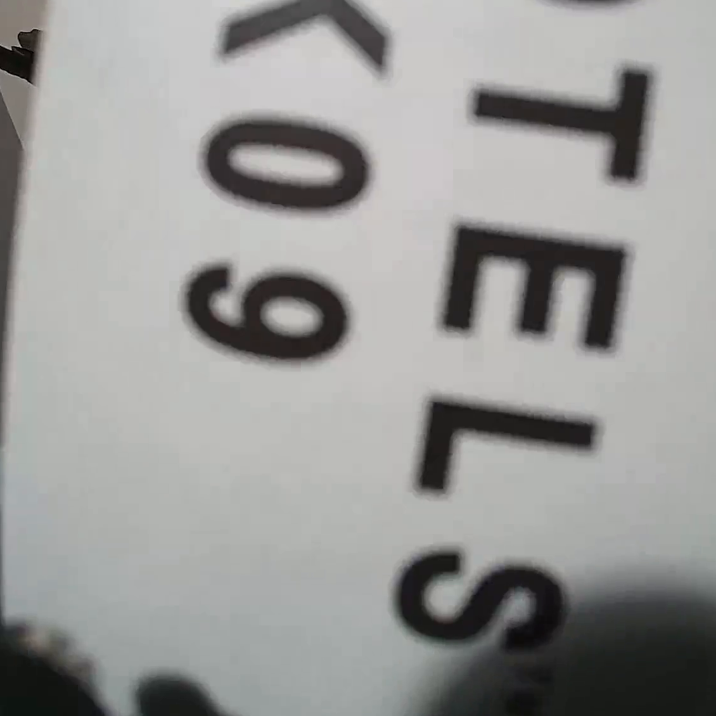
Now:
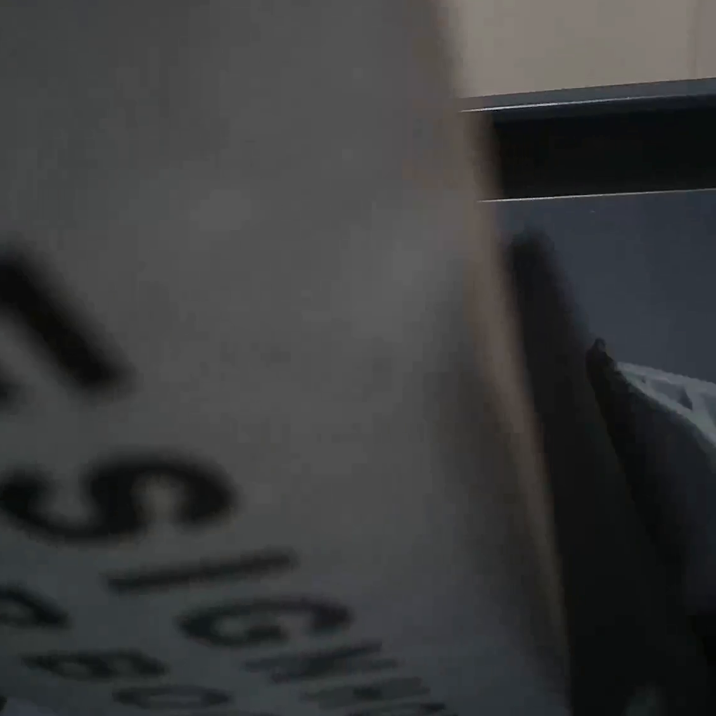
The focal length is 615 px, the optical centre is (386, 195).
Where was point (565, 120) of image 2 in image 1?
hidden
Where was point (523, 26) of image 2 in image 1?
hidden
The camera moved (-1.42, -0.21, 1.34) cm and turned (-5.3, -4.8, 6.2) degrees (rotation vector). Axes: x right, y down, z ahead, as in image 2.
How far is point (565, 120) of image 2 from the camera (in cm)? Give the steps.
In image 1: hidden, so can't triangulate
Depth by eye ≈ 24.8 cm
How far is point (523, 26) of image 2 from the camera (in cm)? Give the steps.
In image 1: hidden, so can't triangulate
Depth by eye ≈ 136.9 cm
